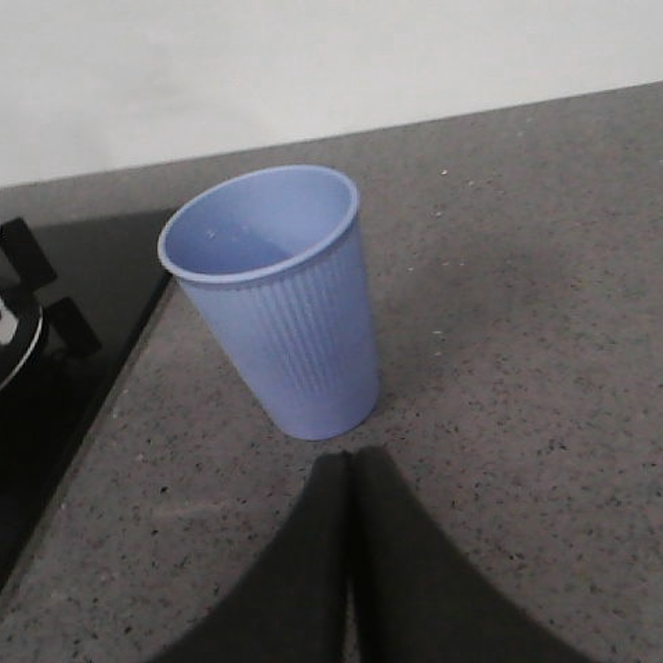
### If the gripper were to line up with the cup at (x=261, y=249), would it shift left or right?
left

### How far ahead along the tool axis is the cup at (x=261, y=249) from the TCP in centimeters?
20.1 cm

